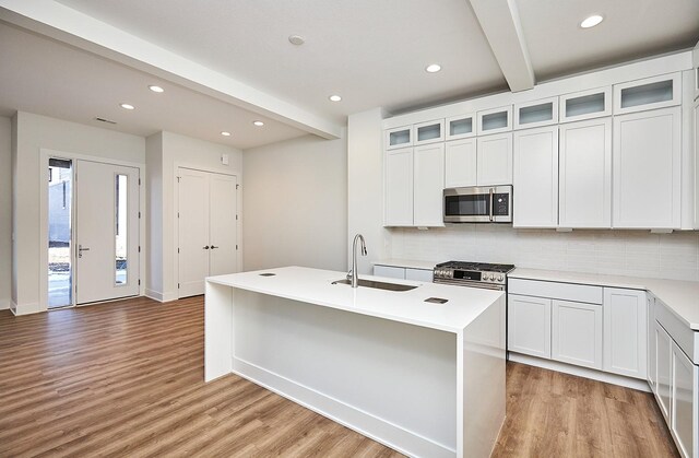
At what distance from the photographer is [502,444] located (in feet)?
6.72

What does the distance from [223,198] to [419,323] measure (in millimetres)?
5692

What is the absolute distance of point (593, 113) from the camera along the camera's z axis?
3023 millimetres

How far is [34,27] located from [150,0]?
81 cm

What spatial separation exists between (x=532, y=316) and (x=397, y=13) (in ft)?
9.04

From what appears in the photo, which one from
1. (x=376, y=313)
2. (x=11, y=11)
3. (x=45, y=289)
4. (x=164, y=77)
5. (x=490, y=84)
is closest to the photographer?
(x=376, y=313)

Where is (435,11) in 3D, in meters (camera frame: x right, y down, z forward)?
(0.60, -1.53, 2.38)

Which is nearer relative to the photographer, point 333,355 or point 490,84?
point 333,355

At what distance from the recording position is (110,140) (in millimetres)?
5520

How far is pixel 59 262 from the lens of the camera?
201 inches

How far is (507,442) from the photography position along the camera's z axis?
2066 millimetres

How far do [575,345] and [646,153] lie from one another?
5.60ft

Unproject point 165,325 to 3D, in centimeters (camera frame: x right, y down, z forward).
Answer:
(-235, 123, 432)

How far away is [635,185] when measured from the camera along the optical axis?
9.33 ft

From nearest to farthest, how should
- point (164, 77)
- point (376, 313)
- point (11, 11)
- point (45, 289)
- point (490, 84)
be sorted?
point (376, 313) < point (11, 11) < point (164, 77) < point (490, 84) < point (45, 289)

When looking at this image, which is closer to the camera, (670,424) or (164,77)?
(670,424)

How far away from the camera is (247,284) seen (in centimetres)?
251

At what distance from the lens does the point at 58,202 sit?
5.09m

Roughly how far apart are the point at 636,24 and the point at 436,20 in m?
1.48

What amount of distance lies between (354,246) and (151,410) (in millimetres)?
1837

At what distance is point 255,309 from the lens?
2857 mm

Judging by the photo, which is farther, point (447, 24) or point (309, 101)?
point (309, 101)

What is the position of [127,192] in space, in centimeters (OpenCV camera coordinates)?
(-378, -61, 576)
